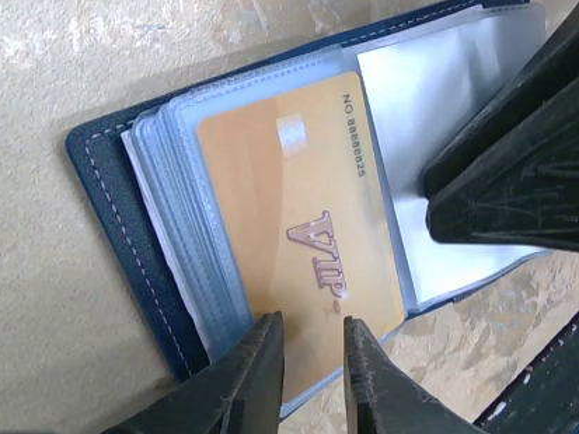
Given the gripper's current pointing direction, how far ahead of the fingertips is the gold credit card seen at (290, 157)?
The approach-axis offset between the TCP and the gold credit card seen at (290, 157) is 1.3 in.
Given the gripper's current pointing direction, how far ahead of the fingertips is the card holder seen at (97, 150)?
The approach-axis offset between the TCP and the card holder seen at (97, 150) is 0.7 in.
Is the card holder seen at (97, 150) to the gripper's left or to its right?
In the photo, the card holder seen at (97, 150) is found to the left of the gripper.
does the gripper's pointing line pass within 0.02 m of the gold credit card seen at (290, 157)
nope
